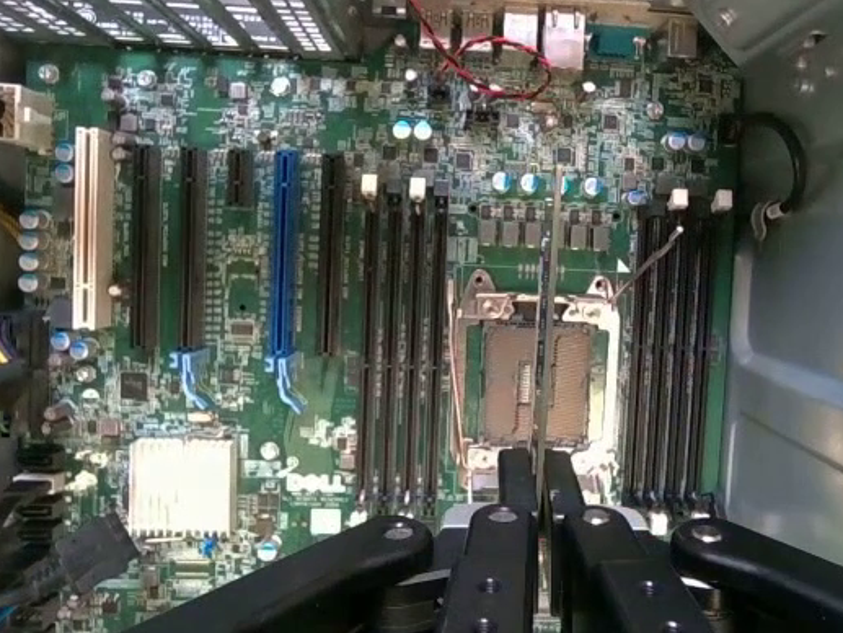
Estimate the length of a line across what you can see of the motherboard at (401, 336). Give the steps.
Physical span ≈ 30.7 cm
Endpoints: (50, 350), (728, 324)
Span in the image = √((728 - 50)² + (350 - 324)²) = 678 px
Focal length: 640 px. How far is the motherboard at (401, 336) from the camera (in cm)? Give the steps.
Distance from the camera = focal length × physical span / span in the image = 640 × 30.7 / 678 = 29.0 cm
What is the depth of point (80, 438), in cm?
28.9
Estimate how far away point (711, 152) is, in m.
0.300
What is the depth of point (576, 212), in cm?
29.7
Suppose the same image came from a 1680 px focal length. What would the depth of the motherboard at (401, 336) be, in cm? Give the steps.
Distance from the camera = focal length × physical span / span in the image = 1680 × 30.7 / 678 = 76.1 cm
